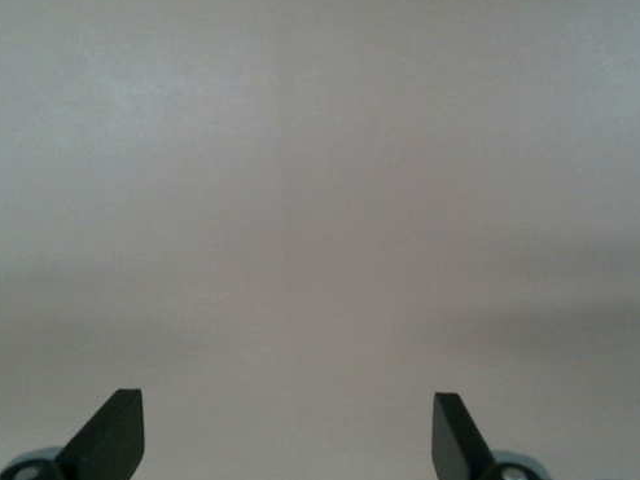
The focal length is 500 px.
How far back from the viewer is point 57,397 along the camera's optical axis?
58.9 cm

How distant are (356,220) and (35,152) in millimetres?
354

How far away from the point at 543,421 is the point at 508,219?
0.220 m

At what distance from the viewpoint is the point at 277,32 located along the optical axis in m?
0.487

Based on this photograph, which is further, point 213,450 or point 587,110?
point 213,450

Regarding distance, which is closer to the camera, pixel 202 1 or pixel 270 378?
pixel 202 1

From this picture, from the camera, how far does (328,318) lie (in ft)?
1.755

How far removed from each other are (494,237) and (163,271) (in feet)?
1.143

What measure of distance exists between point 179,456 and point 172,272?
0.218 m

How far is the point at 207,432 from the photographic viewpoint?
1.890 feet

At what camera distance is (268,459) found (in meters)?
0.574

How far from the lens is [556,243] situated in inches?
19.45

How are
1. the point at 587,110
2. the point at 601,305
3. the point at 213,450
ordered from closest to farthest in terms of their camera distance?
the point at 587,110, the point at 601,305, the point at 213,450

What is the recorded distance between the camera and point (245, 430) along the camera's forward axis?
570 millimetres

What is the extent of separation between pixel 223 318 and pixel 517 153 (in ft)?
1.144

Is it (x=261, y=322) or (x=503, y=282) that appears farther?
(x=261, y=322)

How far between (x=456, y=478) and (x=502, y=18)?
45.3cm

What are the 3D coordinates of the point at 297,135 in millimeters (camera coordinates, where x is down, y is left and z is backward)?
(-106, 23, -503)

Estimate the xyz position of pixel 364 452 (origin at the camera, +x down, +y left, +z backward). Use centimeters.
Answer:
(23.4, -4.9, -55.9)

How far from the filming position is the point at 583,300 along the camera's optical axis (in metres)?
0.501

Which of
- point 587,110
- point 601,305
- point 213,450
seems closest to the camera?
point 587,110

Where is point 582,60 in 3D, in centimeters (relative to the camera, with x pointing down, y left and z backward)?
(-17.0, -24.7, -46.1)

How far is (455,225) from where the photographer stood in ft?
1.647
